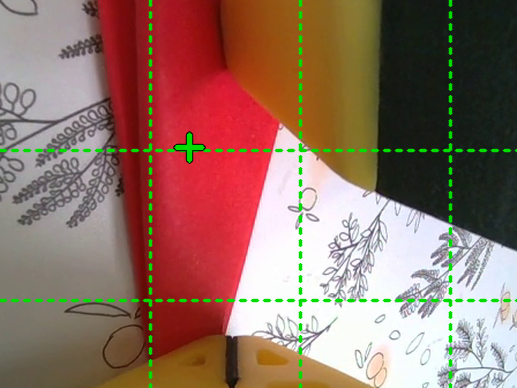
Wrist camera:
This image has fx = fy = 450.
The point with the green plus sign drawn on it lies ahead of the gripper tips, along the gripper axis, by 6 millimeters.
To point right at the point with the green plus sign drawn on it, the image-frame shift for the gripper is up.
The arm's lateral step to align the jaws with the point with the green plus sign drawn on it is 8 millimeters to the left.
